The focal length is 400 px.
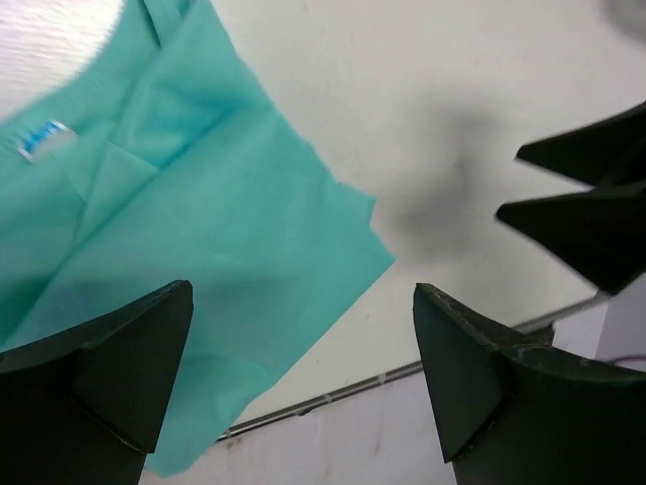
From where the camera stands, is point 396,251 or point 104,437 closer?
point 104,437

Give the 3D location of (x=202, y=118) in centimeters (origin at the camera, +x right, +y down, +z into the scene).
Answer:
(-7.0, -7.2, 22.8)

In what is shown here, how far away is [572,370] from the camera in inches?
2.69

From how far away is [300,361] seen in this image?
333mm

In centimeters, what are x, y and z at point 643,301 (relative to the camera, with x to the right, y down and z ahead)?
(52.0, 9.6, 64.9)

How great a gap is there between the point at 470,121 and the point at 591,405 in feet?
1.207

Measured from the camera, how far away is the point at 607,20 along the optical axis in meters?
0.471

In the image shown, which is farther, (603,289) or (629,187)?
(603,289)

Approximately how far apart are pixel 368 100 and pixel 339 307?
0.159m

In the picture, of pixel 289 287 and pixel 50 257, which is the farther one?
pixel 289 287

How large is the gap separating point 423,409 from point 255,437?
215mm

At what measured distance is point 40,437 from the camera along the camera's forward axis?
69mm

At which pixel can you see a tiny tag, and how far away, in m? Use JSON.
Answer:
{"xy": [44, 139], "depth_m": 0.193}

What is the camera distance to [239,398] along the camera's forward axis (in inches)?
10.72

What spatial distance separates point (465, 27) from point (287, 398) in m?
0.353

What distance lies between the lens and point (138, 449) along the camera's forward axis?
0.347 ft

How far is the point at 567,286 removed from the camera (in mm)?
591

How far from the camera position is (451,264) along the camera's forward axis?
41.7 centimetres
